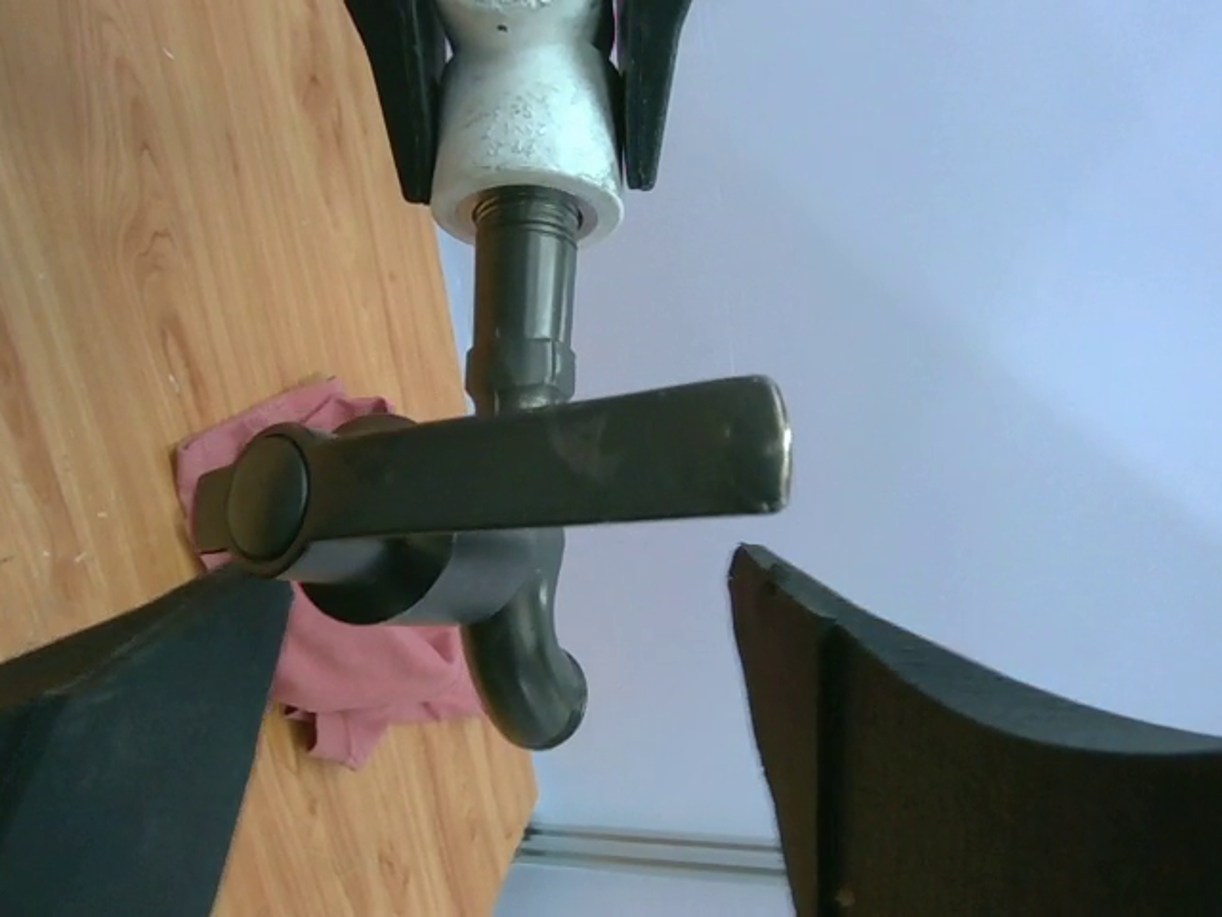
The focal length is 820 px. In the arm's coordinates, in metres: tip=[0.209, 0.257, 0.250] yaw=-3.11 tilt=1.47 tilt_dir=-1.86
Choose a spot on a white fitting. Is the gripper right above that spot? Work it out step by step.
White fitting: at (527, 119)
Going straight down, the gripper lands at: (508, 562)
Offset right in the image ~ -0.031 m (as if seen from straight overhead; perspective puts the point's pixel right of the landing spot)
Offset up in the image ~ 0.071 m
Image right, in the arm's axes = (cos(yaw), sin(yaw)) = (cos(-3.11), sin(-3.11)) = (-1.000, -0.032)
Image up, in the arm's axes = (-sin(yaw), cos(yaw)) = (0.032, -1.000)
Move = offset right * image right + offset up * image up = -0.031 * (-1.000, -0.032) + 0.071 * (0.032, -1.000) = (0.033, -0.070) m
Goal = tip + move = (0.209, 0.257) + (0.033, -0.070) = (0.242, 0.187) m
Distance to move = sqrt(0.033**2 + (-0.070)**2) = 0.077 m
Lined up (within 0.02 m)? 0.077 >= 0.02, so no
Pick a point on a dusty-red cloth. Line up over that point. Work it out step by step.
Dusty-red cloth: at (365, 679)
Going straight down, the gripper lands at: (508, 562)
Offset right in the image ~ 0.267 m (as if seen from straight overhead; perspective puts the point's pixel left of the landing spot)
Offset up in the image ~ 0.012 m (as if seen from straight overhead; perspective puts the point's pixel below the landing spot)
Image right, in the arm's axes = (cos(yaw), sin(yaw)) = (cos(-3.11), sin(-3.11)) = (-1.000, -0.032)
Image up, in the arm's axes = (-sin(yaw), cos(yaw)) = (0.032, -1.000)
Move = offset right * image right + offset up * image up = 0.267 * (-1.000, -0.032) + 0.012 * (0.032, -1.000) = (-0.267, -0.021) m
Goal = tip + move = (0.209, 0.257) + (-0.267, -0.021) = (-0.058, 0.236) m
Distance to move = sqrt((-0.267)**2 + (-0.021)**2) = 0.268 m
Lined up before the move (within 0.02 m)? 0.268 >= 0.02, so no
